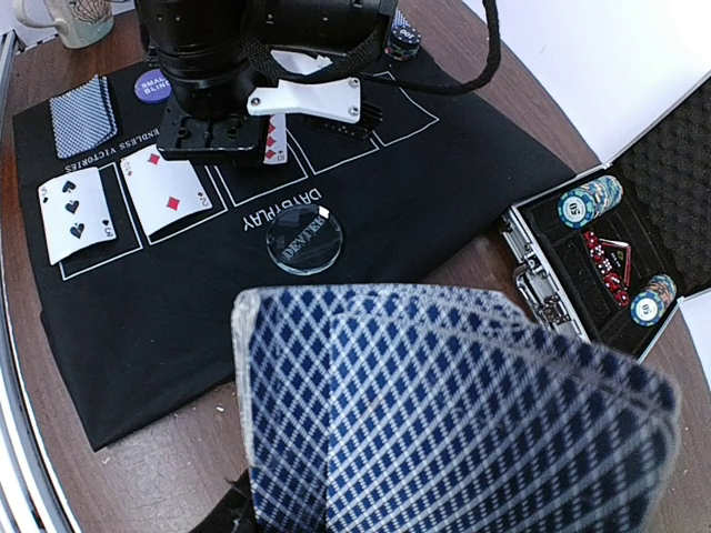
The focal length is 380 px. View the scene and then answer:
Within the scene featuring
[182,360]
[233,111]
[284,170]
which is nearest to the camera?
[233,111]

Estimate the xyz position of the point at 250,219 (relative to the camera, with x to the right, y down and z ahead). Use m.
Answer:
(-0.090, -0.036, 0.296)

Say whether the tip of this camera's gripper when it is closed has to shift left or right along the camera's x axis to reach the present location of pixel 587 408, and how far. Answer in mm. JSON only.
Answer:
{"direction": "right", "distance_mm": 28}

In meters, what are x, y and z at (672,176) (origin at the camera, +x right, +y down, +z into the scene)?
(0.361, -0.101, 0.326)

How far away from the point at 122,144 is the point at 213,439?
0.266 meters

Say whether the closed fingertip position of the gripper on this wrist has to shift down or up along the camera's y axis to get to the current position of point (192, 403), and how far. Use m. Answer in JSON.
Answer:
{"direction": "down", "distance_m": 0.046}

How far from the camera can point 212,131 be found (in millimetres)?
206

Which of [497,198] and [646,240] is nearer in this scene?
[497,198]

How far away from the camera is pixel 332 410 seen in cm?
6.5

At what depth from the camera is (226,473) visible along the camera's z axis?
227mm

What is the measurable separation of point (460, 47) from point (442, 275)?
0.354 metres

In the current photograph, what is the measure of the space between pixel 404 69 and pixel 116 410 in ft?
1.464

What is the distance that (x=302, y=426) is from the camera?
0.211 ft

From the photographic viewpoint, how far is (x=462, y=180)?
323 millimetres

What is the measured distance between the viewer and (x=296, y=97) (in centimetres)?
21.1

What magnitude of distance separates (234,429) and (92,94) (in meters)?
0.336

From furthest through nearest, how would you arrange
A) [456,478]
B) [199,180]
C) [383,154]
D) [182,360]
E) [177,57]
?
[383,154] → [199,180] → [182,360] → [177,57] → [456,478]

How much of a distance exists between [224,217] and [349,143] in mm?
137

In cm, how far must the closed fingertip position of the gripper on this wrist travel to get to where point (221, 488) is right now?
19.5

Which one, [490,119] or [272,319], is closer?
[272,319]

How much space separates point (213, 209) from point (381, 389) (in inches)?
10.58

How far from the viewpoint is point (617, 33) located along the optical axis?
0.351m

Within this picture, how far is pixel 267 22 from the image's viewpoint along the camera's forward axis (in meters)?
0.134

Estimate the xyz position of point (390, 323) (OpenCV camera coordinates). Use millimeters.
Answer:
(5, 10, 61)

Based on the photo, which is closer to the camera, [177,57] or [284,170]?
[177,57]

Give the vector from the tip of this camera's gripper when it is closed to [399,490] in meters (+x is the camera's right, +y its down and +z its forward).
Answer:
(0.005, -0.014, -0.032)

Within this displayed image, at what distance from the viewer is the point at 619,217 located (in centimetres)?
38.7
